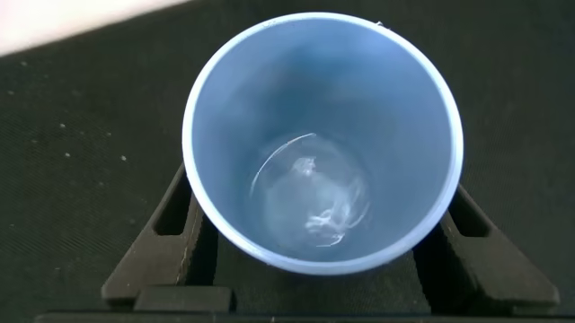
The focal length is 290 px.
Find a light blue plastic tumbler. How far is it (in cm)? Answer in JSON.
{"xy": [322, 135], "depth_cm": 13.1}
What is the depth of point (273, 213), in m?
0.132
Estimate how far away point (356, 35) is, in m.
0.089
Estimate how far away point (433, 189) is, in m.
0.077
